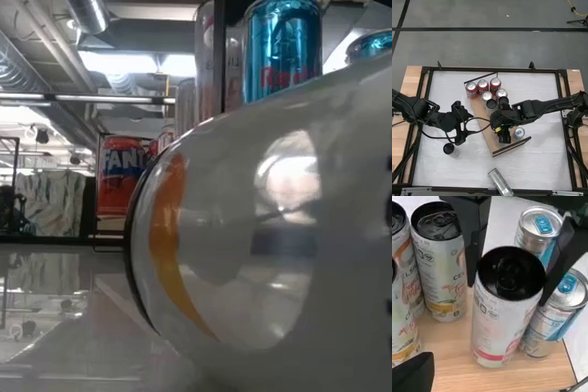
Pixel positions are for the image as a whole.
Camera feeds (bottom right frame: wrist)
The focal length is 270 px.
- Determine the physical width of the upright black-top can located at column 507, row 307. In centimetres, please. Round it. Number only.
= 5
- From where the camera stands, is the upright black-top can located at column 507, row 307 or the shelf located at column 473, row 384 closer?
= upright black-top can
